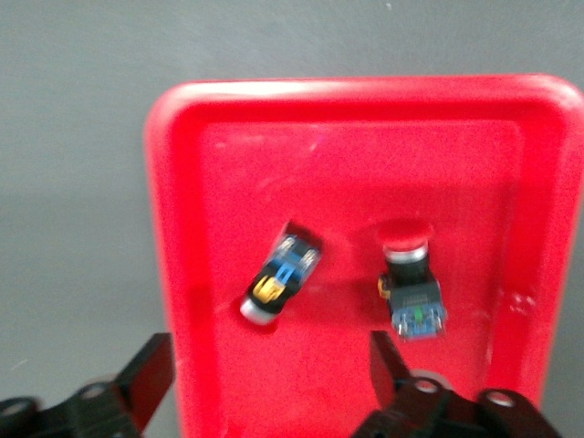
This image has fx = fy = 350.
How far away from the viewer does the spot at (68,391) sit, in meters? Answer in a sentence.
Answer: The camera is separated from the spot at (68,391) by 0.324 meters.
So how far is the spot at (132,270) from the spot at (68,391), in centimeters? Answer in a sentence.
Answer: The actual distance between the spot at (132,270) and the spot at (68,391) is close to 14.7 centimeters.
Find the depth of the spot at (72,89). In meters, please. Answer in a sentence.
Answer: The spot at (72,89) lies at roughly 0.249 meters from the camera.
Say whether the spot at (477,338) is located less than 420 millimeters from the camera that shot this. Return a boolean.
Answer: true
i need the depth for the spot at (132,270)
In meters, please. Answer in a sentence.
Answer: Measured from the camera, the spot at (132,270) is 0.284 meters away.
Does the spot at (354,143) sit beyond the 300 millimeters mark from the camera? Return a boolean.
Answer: false
